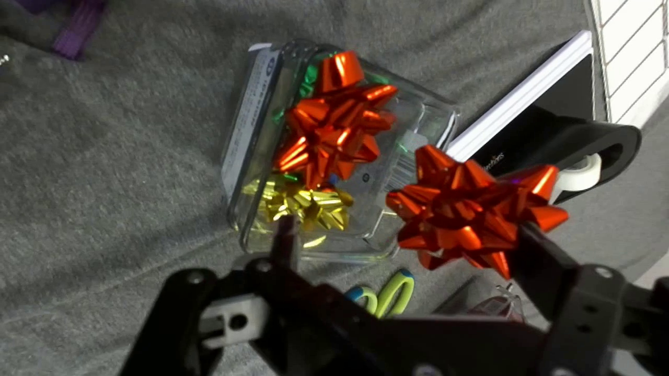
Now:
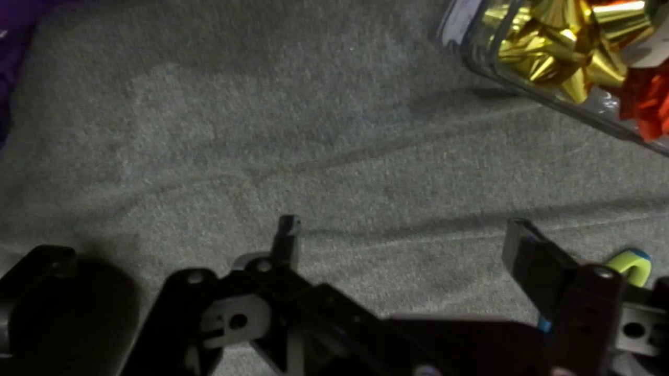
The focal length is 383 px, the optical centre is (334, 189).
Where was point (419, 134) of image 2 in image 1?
[223, 234]
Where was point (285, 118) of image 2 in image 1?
[87, 250]
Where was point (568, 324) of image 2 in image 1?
on the gripper
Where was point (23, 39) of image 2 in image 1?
out of view
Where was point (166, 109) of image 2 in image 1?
out of view
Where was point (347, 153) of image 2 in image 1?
[159, 263]
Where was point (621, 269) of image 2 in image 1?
[397, 287]
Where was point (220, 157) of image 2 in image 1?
[17, 300]
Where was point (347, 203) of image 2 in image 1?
hidden
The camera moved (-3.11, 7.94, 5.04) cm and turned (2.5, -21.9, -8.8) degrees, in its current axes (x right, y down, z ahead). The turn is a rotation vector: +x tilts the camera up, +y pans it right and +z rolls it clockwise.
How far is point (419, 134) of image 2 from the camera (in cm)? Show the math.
Same point in image 1: (223, 234)
Lens distortion: small
With the camera's turn undone = (223, 234) rotated by (-2.5, 21.9, 8.8) degrees = (365, 243)
Disparity in y = 243 - 134 = 109 px
Pixels from centre = 243 - 189 = 54 px
Depth = (focal length · move down - pixels from centre · move ahead) / disparity = (383 · 7.94 - 54 · 5.04) / 109 = (3041.02 - 272.16) / 109 = 2768.86 / 109 = 25.4 cm
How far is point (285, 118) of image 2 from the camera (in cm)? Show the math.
Same point in image 1: (87, 250)
Lens distortion: small
With the camera's turn undone = (87, 250) rotated by (-2.5, 21.9, 8.8) degrees = (253, 234)
Disparity in y = 234 - 118 = 116 px
Pixels from centre = 234 - 189 = 45 px
Depth = (focal length · move down - pixels from centre · move ahead) / disparity = (383 · 7.94 - 45 · 5.04) / 116 = (3041.02 - 226.8) / 116 = 2814.22 / 116 = 24.3 cm
